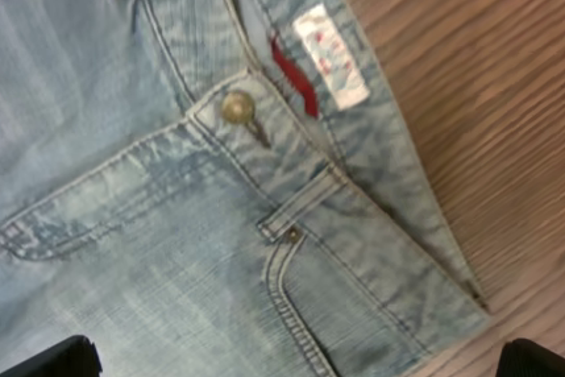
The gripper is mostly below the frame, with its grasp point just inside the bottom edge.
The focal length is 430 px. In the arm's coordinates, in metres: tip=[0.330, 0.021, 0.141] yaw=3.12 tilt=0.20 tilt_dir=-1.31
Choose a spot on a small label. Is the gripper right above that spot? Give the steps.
Small label: pixel (315, 27)
Going straight down, the gripper lands at: (314, 202)
Error right in the picture ≈ -0.001 m
Error up in the picture ≈ 0.093 m
Picture right, in the arm's axes = (cos(yaw), sin(yaw)) = (cos(3.12), sin(3.12)) = (-1.000, 0.022)
Picture up, in the arm's axes = (-sin(yaw), cos(yaw)) = (-0.022, -1.000)
Move = error right × picture right + error up × picture up = -0.001 × (-1.000, 0.022) + 0.093 × (-0.022, -1.000) = (-0.001, -0.093) m
New position = tip + move = (0.330, 0.021) + (-0.001, -0.093) = (0.329, -0.072) m
Length of the move = √((-0.001)² + (-0.093)²) = 0.093 m
Lined up (within 0.02 m)? 0.093 ≥ 0.02, so no
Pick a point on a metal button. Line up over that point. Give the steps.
Metal button: pixel (239, 102)
Going straight down, the gripper lands at: (314, 202)
Error right in the picture ≈ -0.041 m
Error up in the picture ≈ 0.055 m
Picture right, in the arm's axes = (cos(yaw), sin(yaw)) = (cos(3.12), sin(3.12)) = (-1.000, 0.022)
Picture up, in the arm's axes = (-sin(yaw), cos(yaw)) = (-0.022, -1.000)
Move = error right × picture right + error up × picture up = -0.041 × (-1.000, 0.022) + 0.055 × (-0.022, -1.000) = (0.040, -0.056) m
New position = tip + move = (0.330, 0.021) + (0.040, -0.056) = (0.370, -0.035) m
Length of the move = √(0.040² + (-0.056)²) = 0.069 m
Already lined up (within 0.02 m)? 0.069 ≥ 0.02, so no
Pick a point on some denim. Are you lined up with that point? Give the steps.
Denim: pixel (98, 214)
Going straight down, the gripper lands at: (314, 202)
Error right in the picture ≈ -0.129 m
Error up in the picture ≈ -0.010 m
Picture right, in the arm's axes = (cos(yaw), sin(yaw)) = (cos(3.12), sin(3.12)) = (-1.000, 0.022)
Picture up, in the arm's axes = (-sin(yaw), cos(yaw)) = (-0.022, -1.000)
Move = error right × picture right + error up × picture up = -0.129 × (-1.000, 0.022) + (-0.010) × (-0.022, -1.000) = (0.129, 0.007) m
New position = tip + move = (0.330, 0.021) + (0.129, 0.007) = (0.459, 0.028) m
Length of the move = √(0.129² + 0.007²) = 0.129 m
Lined up (within 0.02 m)? 0.129 ≥ 0.02, so no
